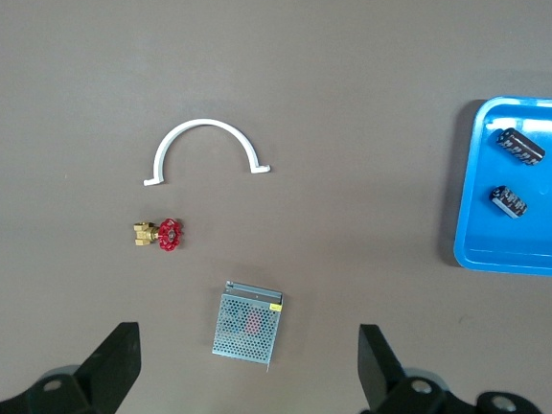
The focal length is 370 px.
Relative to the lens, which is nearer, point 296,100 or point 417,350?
point 296,100

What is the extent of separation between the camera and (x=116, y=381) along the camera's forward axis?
12.8 cm

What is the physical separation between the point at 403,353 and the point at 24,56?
2.591ft

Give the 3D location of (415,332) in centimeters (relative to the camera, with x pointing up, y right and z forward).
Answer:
(-21.3, 23.7, 63.3)

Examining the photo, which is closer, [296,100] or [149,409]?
[296,100]

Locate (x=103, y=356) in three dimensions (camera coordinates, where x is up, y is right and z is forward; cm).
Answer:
(-4.9, -5.7, 12.1)

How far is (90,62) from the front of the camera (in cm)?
57.2

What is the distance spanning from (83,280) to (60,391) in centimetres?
60.8

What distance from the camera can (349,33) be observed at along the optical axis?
55.1cm

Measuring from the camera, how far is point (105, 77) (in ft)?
1.887

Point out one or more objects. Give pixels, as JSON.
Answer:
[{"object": "metal mesh box", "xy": [246, 323]}]

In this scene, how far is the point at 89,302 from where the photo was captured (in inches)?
25.42

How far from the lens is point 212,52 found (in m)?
0.563

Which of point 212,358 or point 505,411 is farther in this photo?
point 212,358

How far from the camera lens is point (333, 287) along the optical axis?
0.624 metres

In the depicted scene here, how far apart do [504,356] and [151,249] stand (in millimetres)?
628

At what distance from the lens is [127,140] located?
0.592 m

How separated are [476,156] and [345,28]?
0.889 ft
